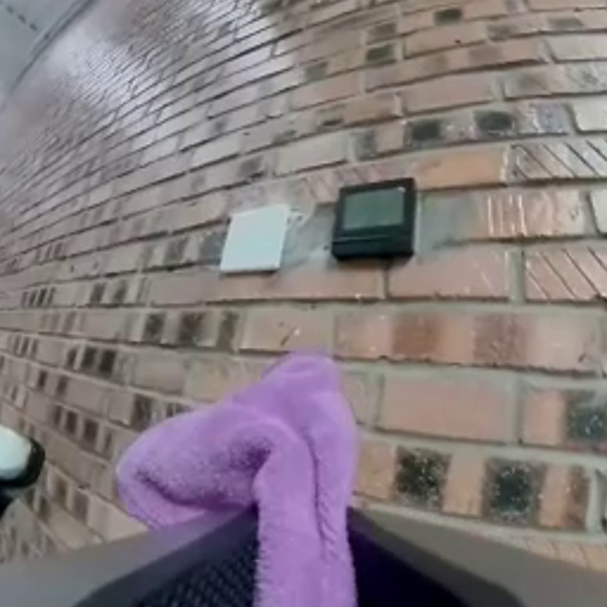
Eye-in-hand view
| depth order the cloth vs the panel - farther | panel |
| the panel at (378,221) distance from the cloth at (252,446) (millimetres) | 309 |
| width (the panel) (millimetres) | 87 |
